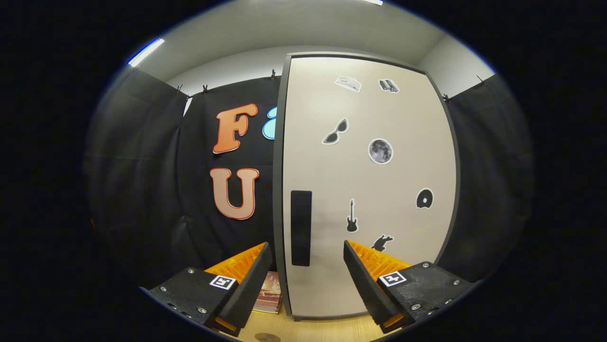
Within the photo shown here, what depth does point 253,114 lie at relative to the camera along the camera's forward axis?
0.843 metres

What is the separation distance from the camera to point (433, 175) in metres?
0.234

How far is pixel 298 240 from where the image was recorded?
253 mm

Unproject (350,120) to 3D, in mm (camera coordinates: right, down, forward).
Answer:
(84, -112, 254)

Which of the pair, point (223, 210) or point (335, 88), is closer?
point (335, 88)

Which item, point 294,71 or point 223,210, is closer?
point 294,71

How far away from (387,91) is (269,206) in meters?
0.804

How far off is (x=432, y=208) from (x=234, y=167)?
926 millimetres

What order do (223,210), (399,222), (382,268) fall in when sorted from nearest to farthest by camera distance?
(382,268) → (399,222) → (223,210)

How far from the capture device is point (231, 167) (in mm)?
837

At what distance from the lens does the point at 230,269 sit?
83 millimetres

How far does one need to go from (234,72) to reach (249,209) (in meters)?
1.243

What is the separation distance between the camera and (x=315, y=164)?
0.257 meters

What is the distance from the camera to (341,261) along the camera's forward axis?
0.813 ft

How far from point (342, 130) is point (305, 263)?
0.967ft

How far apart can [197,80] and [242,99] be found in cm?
73.7

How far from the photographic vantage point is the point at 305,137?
261 millimetres

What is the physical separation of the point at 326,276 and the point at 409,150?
33.2 cm

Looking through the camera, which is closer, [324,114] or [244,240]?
[324,114]

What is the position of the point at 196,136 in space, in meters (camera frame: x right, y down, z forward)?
(-0.700, -0.281, 0.773)

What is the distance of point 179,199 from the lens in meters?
0.576

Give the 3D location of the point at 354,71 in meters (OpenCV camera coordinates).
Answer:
(0.114, -0.265, 0.259)

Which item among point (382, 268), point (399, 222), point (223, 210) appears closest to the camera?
point (382, 268)
